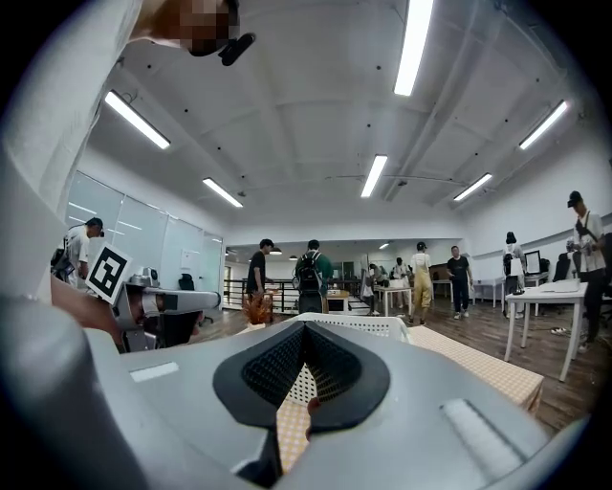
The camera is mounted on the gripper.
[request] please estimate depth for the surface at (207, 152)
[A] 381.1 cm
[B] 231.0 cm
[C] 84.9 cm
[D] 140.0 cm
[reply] B
